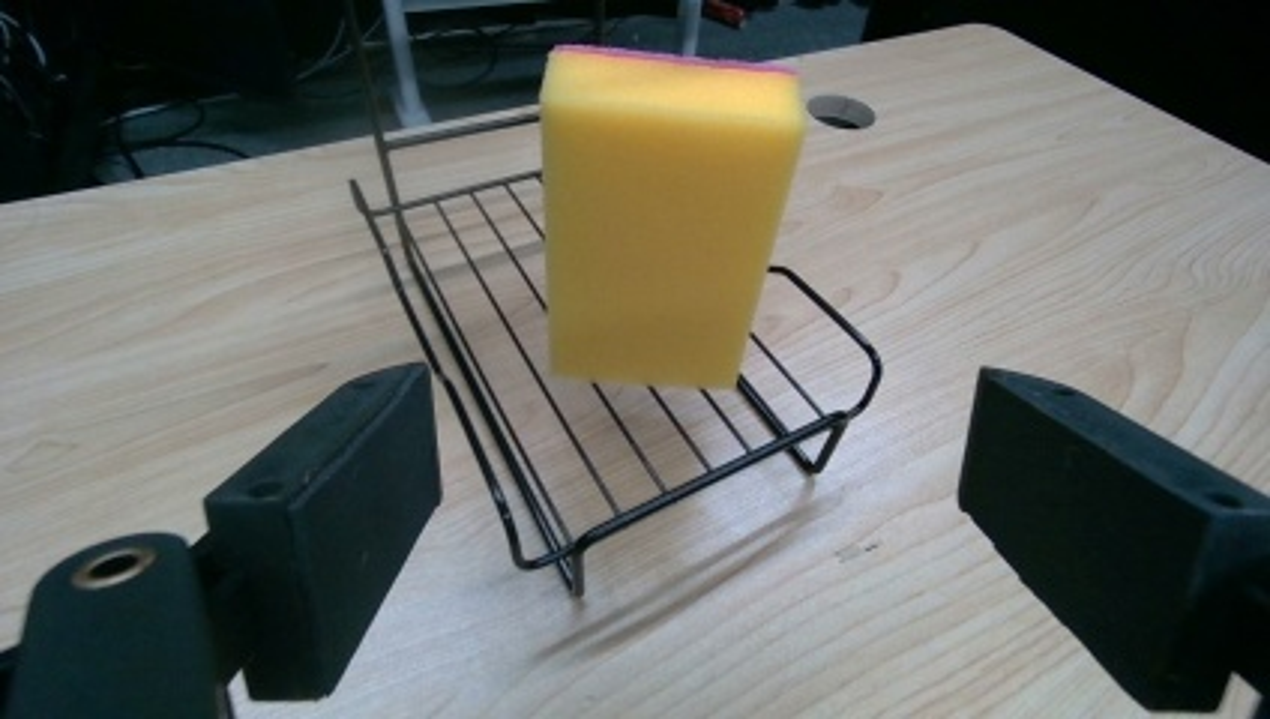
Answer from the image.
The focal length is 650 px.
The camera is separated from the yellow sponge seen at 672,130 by 17 centimeters.
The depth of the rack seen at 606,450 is 27 centimeters.
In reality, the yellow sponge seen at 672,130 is 7 centimeters wide.
